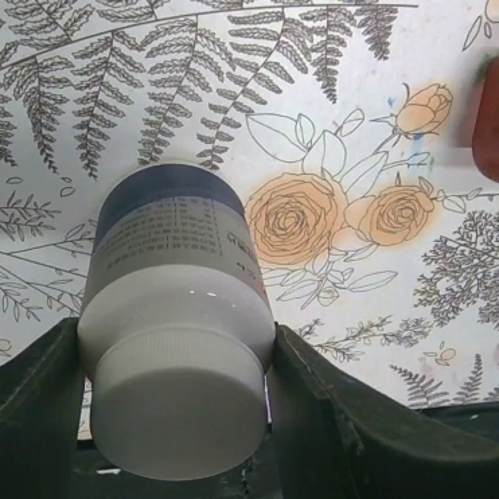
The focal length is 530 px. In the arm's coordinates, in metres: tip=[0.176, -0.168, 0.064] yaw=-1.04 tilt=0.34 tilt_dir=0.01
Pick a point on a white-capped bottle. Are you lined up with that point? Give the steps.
White-capped bottle: at (175, 324)
Spot straight below the gripper: (177, 336)
Error right in the picture ~ -0.004 m
Error up in the picture ~ 0.023 m
Picture right, in the arm's axes = (cos(yaw), sin(yaw)) = (cos(-1.04), sin(-1.04)) = (0.506, -0.862)
Picture up, in the arm's axes = (-sin(yaw), cos(yaw)) = (0.862, 0.506)
Move = error right * picture right + error up * picture up = -0.004 * (0.506, -0.862) + 0.023 * (0.862, 0.506) = (0.018, 0.015) m
Target = tip + move = (0.176, -0.168) + (0.018, 0.015) = (0.194, -0.153) m
Length of the move = sqrt(0.018**2 + 0.015**2) = 0.023 m
Lined up (within 0.02 m)? 0.023 >= 0.02, so no
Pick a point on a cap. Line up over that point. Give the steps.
Cap: at (179, 408)
Spot straight below the gripper: (177, 336)
Error right in the picture ~ -0.004 m
Error up in the picture ~ 0.008 m (measured parallel to the ground, though from here the point appears below the landing spot)
Picture right, in the arm's axes = (cos(yaw), sin(yaw)) = (cos(-1.04), sin(-1.04)) = (0.506, -0.862)
Picture up, in the arm's axes = (-sin(yaw), cos(yaw)) = (0.862, 0.506)
Move = error right * picture right + error up * picture up = -0.004 * (0.506, -0.862) + 0.008 * (0.862, 0.506) = (0.005, 0.007) m
Target = tip + move = (0.176, -0.168) + (0.005, 0.007) = (0.181, -0.161) m
Length of the move = sqrt(0.005**2 + 0.007**2) = 0.009 m
Already lined up (within 0.02 m)? 0.009 < 0.02, so yes
